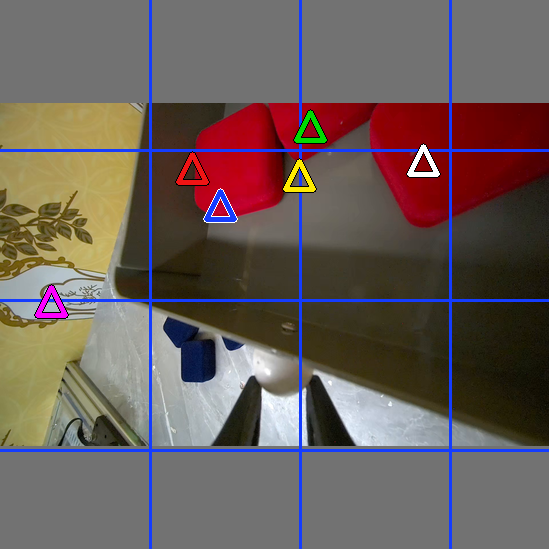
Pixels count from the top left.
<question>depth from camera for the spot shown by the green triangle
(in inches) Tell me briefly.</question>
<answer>It's roughly 3.9 inches from the lens.</answer>
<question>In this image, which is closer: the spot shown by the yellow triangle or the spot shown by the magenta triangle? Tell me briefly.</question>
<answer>The spot shown by the yellow triangle is closer.</answer>
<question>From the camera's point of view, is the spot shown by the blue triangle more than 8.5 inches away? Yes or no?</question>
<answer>no</answer>
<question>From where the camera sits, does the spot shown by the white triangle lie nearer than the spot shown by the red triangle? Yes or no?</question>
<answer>yes</answer>
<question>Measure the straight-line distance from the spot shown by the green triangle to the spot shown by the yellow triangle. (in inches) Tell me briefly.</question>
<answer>Around 1.0 inches.</answer>
